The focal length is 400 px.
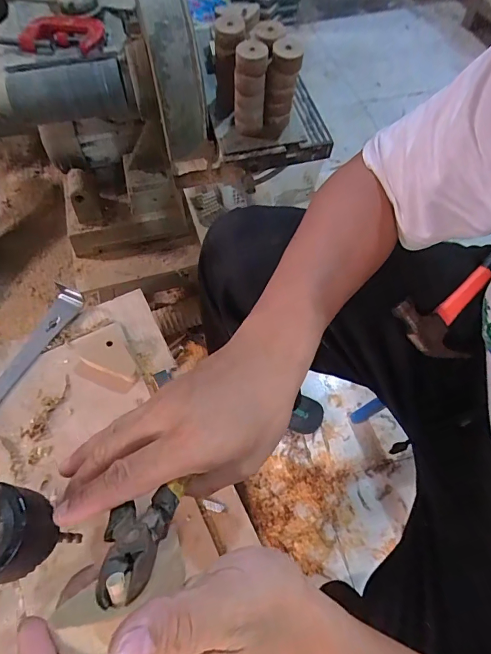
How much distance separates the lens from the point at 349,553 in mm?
778

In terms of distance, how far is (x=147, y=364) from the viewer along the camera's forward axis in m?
0.454

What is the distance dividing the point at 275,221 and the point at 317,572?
0.668 metres

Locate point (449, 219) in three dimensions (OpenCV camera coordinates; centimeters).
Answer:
(16.9, -8.9, 33.6)

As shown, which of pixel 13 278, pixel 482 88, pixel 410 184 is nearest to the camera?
pixel 482 88

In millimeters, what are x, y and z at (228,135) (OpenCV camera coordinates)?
(-23, -265, 559)

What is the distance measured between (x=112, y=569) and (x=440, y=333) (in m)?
0.373

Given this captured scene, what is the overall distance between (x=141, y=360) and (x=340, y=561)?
594mm

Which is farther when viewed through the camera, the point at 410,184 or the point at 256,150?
the point at 256,150

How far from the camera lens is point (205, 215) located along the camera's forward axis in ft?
4.026

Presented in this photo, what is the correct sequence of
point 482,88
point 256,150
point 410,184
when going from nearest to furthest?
point 482,88 → point 410,184 → point 256,150

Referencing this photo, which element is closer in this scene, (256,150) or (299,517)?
(256,150)

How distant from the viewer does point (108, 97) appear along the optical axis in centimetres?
66.0

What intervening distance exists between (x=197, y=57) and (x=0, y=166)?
1.061 meters

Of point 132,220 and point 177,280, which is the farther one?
point 177,280

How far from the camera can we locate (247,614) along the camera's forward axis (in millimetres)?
185

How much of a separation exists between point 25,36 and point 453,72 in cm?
155.4

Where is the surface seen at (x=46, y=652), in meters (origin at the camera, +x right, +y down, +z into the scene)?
(-0.085, 0.140, 0.173)

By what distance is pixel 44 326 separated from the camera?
0.475m

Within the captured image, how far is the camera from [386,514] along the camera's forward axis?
2.668 ft

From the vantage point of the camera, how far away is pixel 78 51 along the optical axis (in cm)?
60.8

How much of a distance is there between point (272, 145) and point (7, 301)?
2.783 ft

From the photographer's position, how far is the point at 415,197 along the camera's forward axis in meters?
0.333
